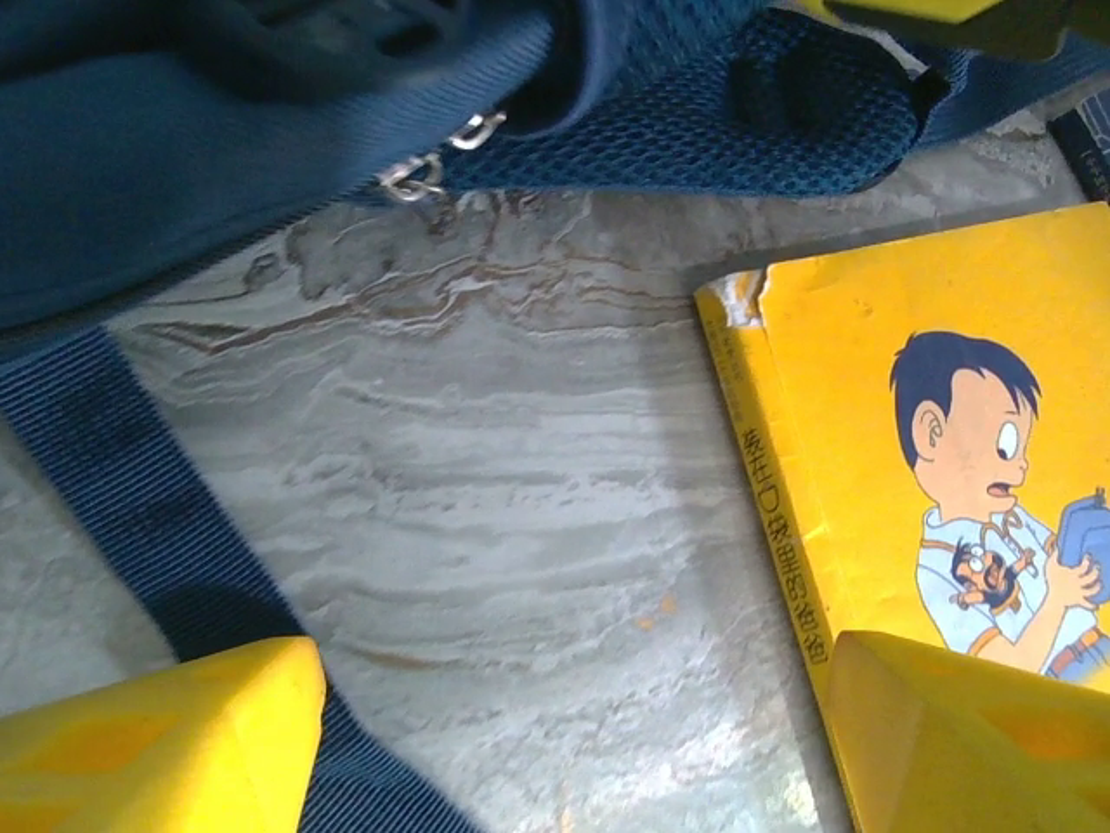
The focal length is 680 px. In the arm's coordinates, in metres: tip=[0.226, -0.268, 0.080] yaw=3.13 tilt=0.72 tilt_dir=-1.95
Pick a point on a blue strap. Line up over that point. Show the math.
Blue strap: at (139, 504)
Going straight down, the gripper lands at: (488, 632)
Error right in the picture ≈ -0.072 m
Error up in the picture ≈ 0.027 m
Picture right, in the arm's axes = (cos(yaw), sin(yaw)) = (cos(3.13), sin(3.13)) = (-1.000, 0.012)
Picture up, in the arm's axes = (-sin(yaw), cos(yaw)) = (-0.012, -1.000)
Move = error right × picture right + error up × picture up = -0.072 × (-1.000, 0.012) + 0.027 × (-0.012, -1.000) = (0.072, -0.028) m
Target = tip + move = (0.226, -0.268) + (0.072, -0.028) = (0.298, -0.296) m
Length of the move = √(0.072² + (-0.028)²) = 0.077 m
Already lined up (within 0.02 m)? 0.077 ≥ 0.02, so no
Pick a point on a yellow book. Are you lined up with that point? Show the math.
Yellow book: at (920, 452)
Going straight down, the gripper lands at: (488, 632)
Error right in the picture ≈ 0.111 m
Error up in the picture ≈ 0.043 m
Picture right, in the arm's axes = (cos(yaw), sin(yaw)) = (cos(3.13), sin(3.13)) = (-1.000, 0.012)
Picture up, in the arm's axes = (-sin(yaw), cos(yaw)) = (-0.012, -1.000)
Move = error right × picture right + error up × picture up = 0.111 × (-1.000, 0.012) + 0.043 × (-0.012, -1.000) = (-0.112, -0.042) m
Target = tip + move = (0.226, -0.268) + (-0.112, -0.042) = (0.114, -0.310) m
Length of the move = √((-0.112)² + (-0.042)²) = 0.120 m
Lined up (within 0.02 m)? 0.120 ≥ 0.02, so no
